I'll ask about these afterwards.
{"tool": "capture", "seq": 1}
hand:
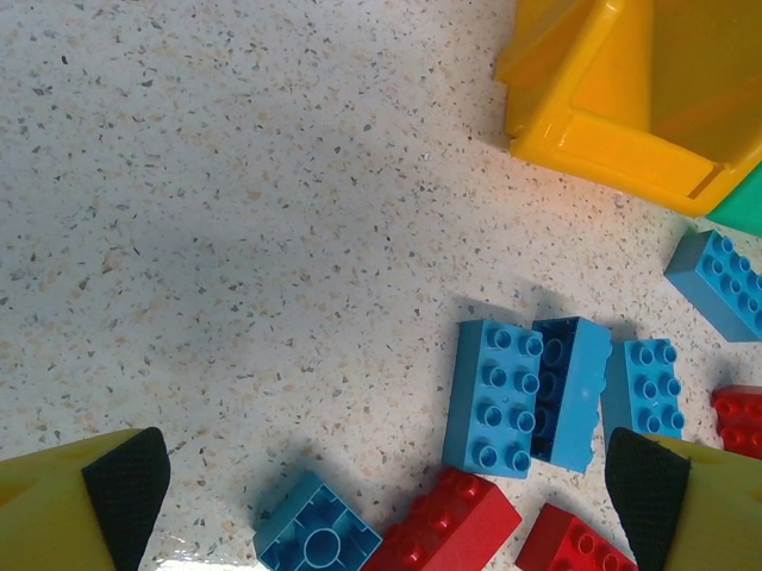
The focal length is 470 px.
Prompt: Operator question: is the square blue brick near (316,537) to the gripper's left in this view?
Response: Yes.

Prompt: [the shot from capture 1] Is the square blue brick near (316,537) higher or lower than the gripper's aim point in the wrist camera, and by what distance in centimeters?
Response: down 8.4

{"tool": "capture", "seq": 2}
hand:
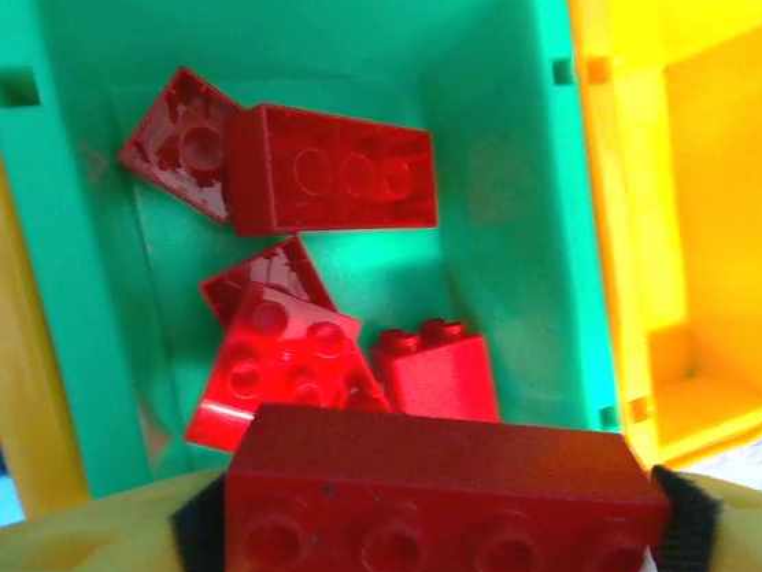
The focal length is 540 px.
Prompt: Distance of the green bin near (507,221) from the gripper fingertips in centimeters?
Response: 8.6

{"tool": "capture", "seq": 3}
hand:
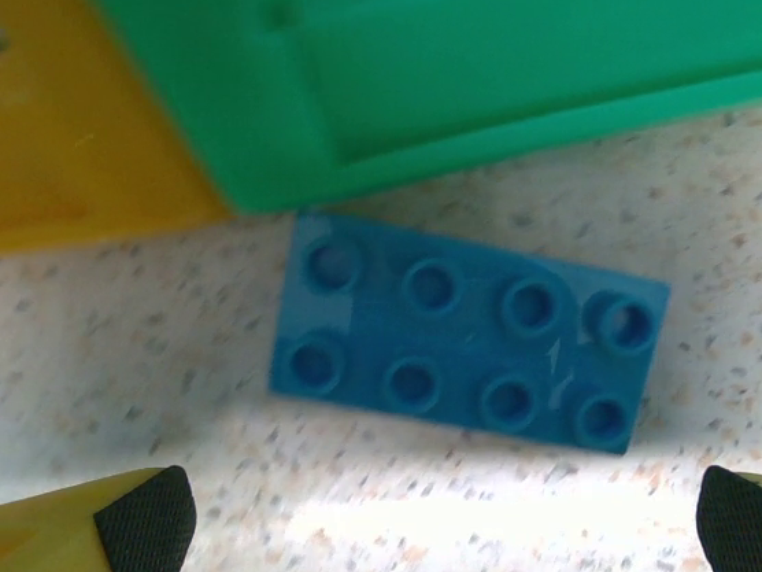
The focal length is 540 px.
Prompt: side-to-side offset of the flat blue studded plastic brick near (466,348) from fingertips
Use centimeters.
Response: right 0.3

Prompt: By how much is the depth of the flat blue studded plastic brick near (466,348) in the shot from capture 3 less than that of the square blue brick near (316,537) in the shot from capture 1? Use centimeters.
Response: 7.8

